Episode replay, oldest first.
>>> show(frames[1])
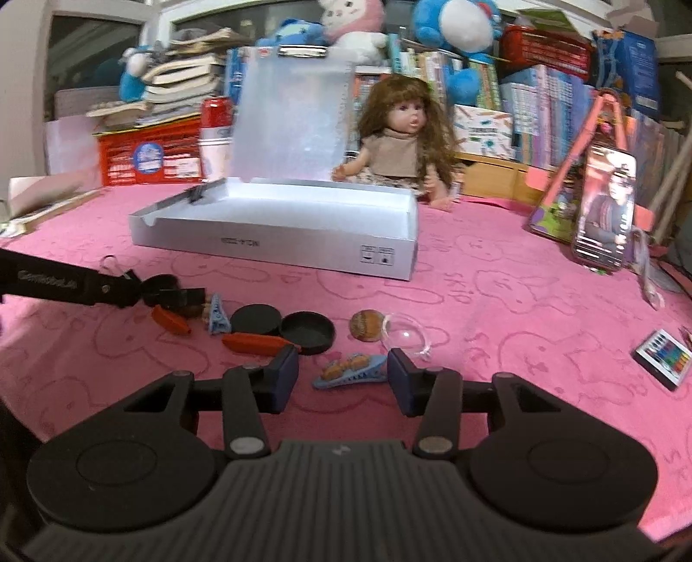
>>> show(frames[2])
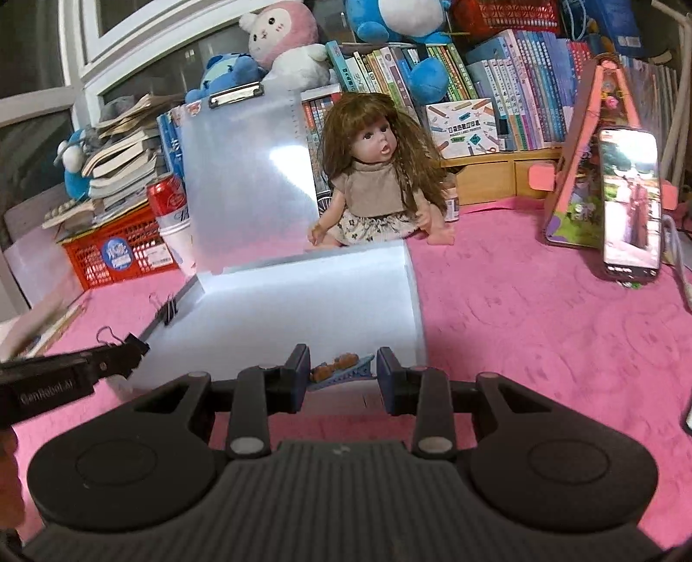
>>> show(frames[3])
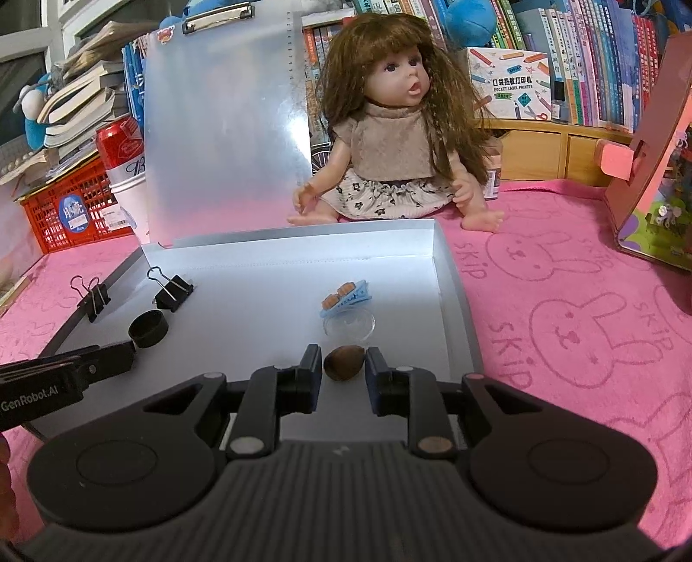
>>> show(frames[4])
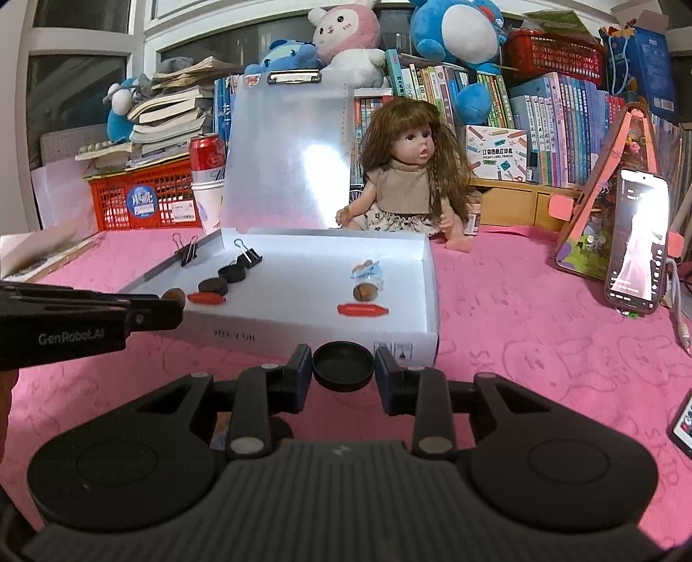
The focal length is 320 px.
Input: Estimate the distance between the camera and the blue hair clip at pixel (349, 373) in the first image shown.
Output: 0.157 metres
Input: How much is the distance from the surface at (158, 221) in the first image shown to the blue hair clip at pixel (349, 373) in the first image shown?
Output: 0.253 metres
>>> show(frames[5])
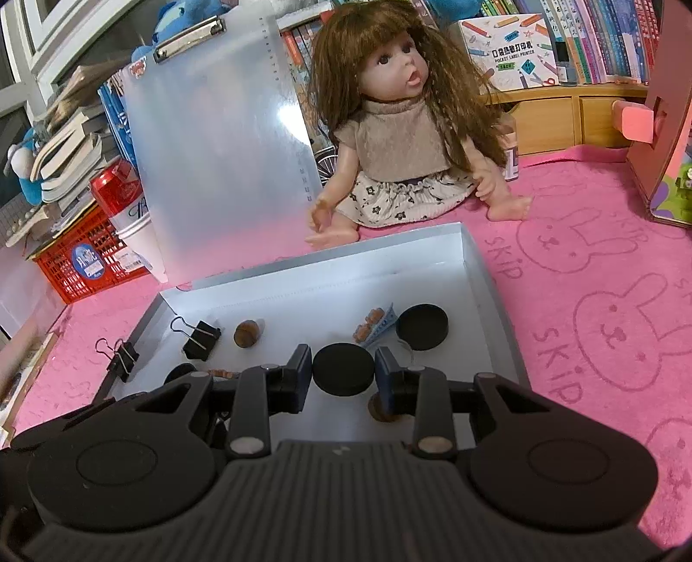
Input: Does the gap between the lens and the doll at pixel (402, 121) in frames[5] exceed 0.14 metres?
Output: yep
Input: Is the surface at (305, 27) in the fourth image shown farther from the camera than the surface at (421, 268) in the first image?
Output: yep
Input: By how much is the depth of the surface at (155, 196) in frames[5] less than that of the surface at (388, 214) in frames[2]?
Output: 0.118 metres
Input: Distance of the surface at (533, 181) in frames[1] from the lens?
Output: 0.438 metres
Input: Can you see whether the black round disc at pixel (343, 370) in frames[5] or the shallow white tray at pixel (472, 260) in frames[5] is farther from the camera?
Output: the shallow white tray
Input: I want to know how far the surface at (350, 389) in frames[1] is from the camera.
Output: 0.159 metres
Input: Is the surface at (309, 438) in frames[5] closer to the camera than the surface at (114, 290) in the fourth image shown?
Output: yep
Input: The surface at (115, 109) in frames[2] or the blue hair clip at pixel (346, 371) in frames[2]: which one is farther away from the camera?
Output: the surface at (115, 109) in frames[2]
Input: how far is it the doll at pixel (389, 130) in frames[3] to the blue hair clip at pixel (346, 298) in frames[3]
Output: 0.190 metres
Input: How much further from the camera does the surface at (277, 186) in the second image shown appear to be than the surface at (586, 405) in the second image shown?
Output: 0.334 metres
